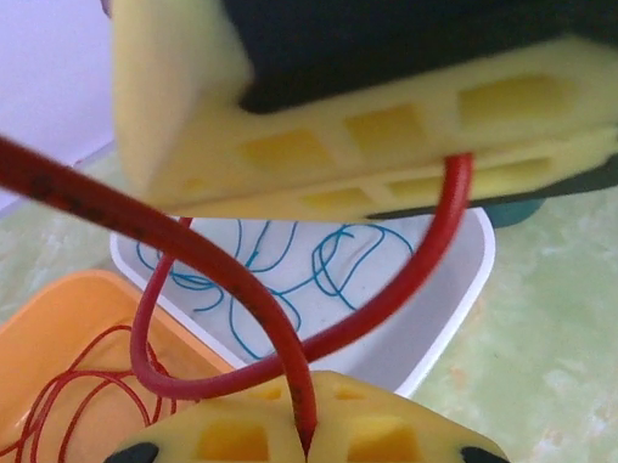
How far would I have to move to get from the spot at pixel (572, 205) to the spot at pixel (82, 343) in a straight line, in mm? 369 mm
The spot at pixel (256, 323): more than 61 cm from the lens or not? no
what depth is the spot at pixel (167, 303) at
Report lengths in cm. 29.3 cm
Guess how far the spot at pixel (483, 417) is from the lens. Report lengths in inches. 10.9 in
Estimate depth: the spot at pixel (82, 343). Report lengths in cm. 35.3 cm
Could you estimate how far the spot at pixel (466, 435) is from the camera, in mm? 68 mm
